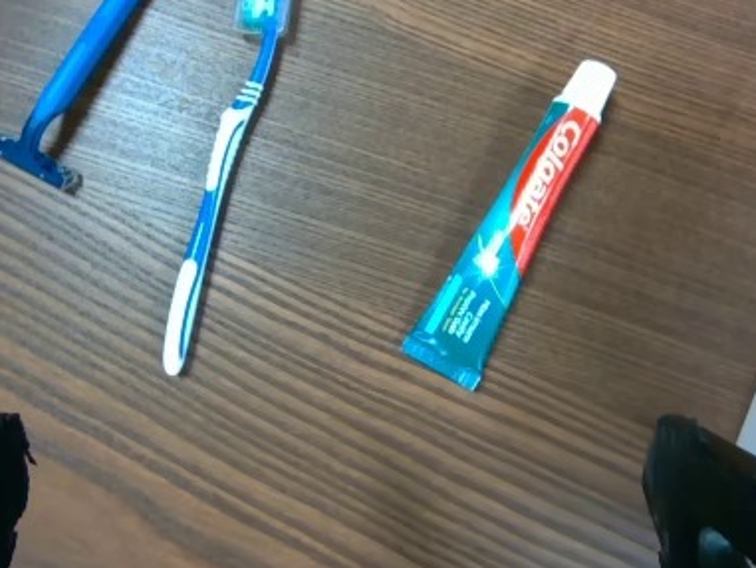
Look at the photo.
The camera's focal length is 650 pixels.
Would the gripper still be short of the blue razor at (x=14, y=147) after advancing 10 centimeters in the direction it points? yes
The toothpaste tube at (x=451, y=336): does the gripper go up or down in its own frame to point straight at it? down
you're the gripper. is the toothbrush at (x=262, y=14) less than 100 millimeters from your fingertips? no
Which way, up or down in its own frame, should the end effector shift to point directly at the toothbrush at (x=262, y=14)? up
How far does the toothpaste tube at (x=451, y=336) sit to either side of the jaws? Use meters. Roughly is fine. right 0.05 meters
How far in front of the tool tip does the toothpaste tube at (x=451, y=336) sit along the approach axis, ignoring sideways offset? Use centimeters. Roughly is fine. 15 centimeters
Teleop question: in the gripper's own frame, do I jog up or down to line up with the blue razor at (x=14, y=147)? down
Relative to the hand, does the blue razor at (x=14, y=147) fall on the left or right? left
